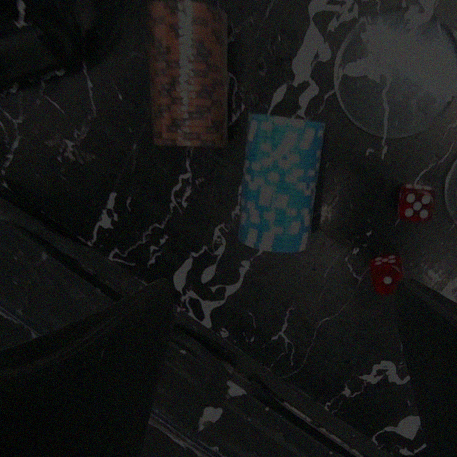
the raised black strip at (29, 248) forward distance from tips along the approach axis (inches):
4.2
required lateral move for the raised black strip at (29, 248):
left
